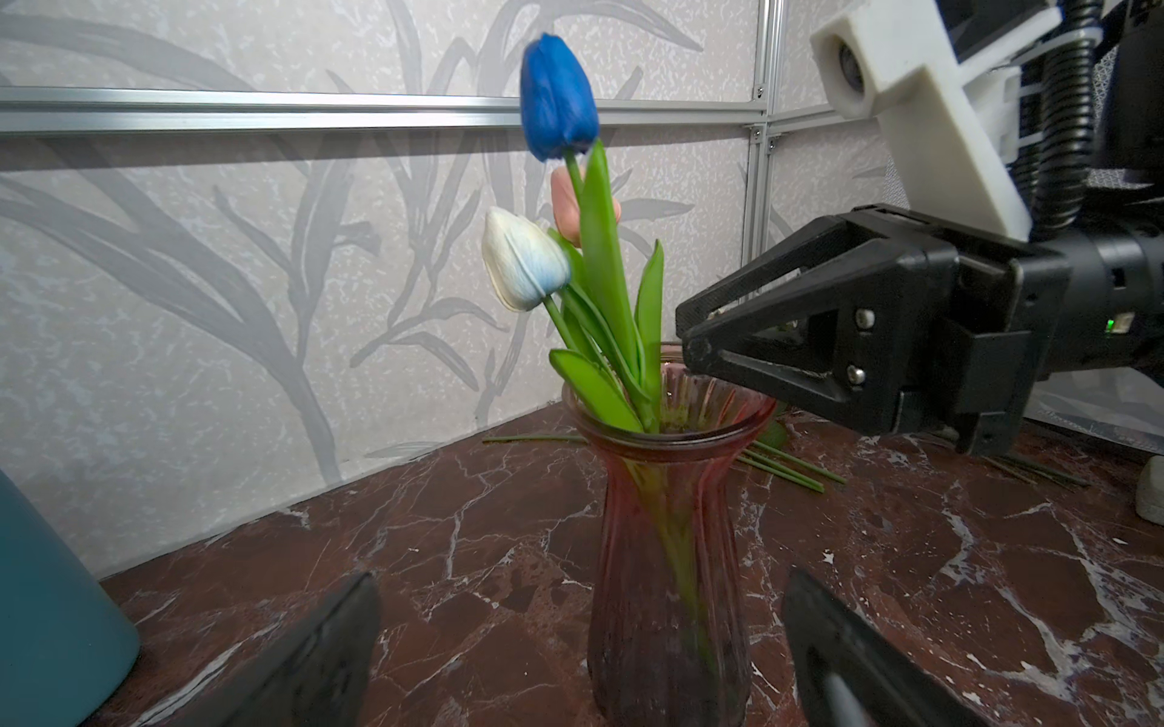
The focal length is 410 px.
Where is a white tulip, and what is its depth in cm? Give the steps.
Pixel: (527, 263)
Edge pixels: (486, 216), (547, 295)
Size in the image = √((547 - 486)² + (295 - 216)²) = 100 px
Real size ≈ 4.1 cm
Distance = focal length × real size / size in the image = 410 × 4.1 / 100 = 16.8 cm
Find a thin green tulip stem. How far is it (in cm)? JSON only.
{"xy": [551, 306], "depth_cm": 19.0}
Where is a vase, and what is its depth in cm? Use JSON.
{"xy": [668, 664], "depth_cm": 21.4}
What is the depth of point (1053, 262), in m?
0.112
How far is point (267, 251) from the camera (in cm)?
44.2
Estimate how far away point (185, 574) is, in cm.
39.8
